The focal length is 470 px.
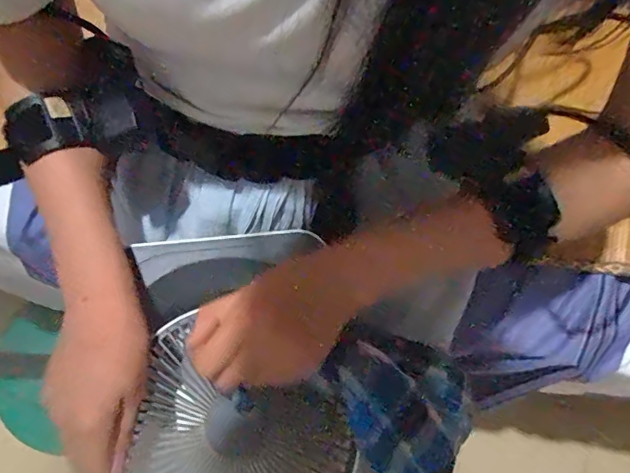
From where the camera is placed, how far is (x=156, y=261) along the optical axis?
323 mm

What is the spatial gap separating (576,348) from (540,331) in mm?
32

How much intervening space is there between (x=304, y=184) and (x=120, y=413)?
0.196 metres

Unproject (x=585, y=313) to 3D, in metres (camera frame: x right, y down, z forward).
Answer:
(0.245, 0.073, 0.477)

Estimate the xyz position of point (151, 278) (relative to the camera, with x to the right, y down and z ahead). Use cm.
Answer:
(-11.6, 2.9, 31.8)

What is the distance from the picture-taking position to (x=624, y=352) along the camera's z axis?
0.480m

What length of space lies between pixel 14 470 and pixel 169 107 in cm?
78.2

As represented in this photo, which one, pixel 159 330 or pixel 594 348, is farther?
pixel 594 348

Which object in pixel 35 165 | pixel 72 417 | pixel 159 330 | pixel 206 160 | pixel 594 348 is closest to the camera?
pixel 72 417

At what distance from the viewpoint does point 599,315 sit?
47.3 cm

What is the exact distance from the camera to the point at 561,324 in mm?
484

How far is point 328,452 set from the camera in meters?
0.327

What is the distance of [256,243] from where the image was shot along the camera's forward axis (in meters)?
0.349

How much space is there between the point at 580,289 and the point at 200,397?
0.369m

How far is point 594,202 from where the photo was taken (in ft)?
1.126

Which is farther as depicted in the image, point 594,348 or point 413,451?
point 594,348

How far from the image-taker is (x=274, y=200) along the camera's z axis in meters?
0.353

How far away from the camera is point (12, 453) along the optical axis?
0.747 m

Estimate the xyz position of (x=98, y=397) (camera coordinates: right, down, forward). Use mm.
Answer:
(-127, 94, 257)

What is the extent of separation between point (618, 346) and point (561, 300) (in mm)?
62

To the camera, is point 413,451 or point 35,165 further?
point 413,451

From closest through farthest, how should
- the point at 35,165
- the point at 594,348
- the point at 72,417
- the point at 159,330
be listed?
the point at 72,417 → the point at 35,165 → the point at 159,330 → the point at 594,348

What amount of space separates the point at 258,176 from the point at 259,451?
0.196 meters
